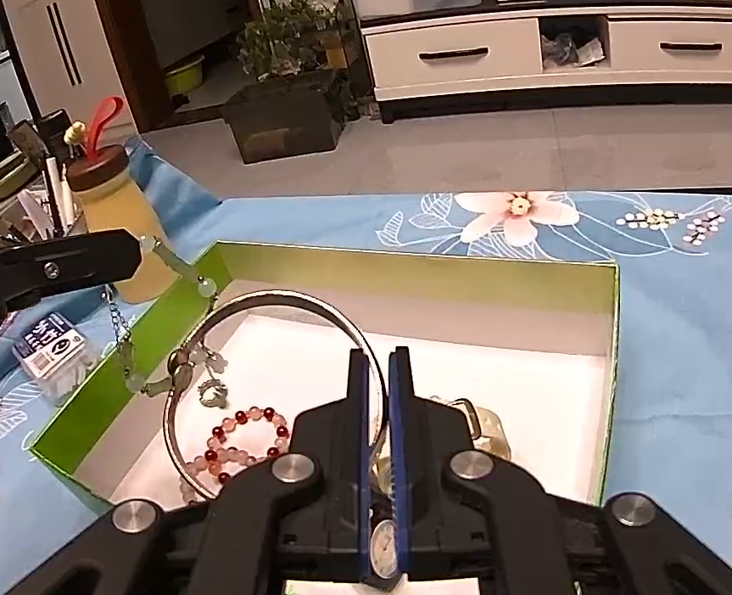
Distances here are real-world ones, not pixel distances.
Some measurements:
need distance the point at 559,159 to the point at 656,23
~62 cm
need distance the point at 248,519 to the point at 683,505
~24 cm
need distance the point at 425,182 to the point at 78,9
~212 cm
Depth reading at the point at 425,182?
~148 cm
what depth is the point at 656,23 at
~134 cm
